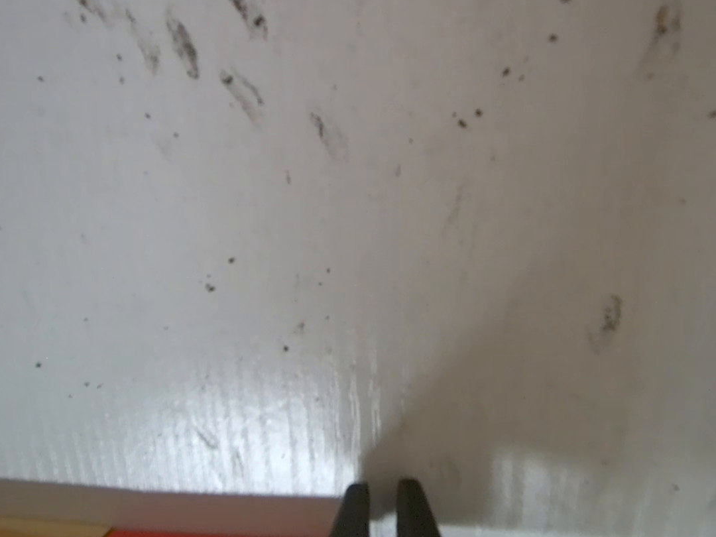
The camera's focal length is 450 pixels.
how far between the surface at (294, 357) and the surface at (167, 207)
Best guess: 0.04 m.
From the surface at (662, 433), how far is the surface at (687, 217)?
It comes to 0.04 m.
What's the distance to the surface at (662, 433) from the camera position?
0.09 m, roughly.
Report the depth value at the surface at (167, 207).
The surface at (167, 207) sits about 0.10 m away.
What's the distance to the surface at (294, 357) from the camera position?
0.10 m from the camera.
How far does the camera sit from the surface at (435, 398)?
I'd estimate 0.10 m.
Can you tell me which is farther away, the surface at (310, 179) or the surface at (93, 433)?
That would be the surface at (93, 433).
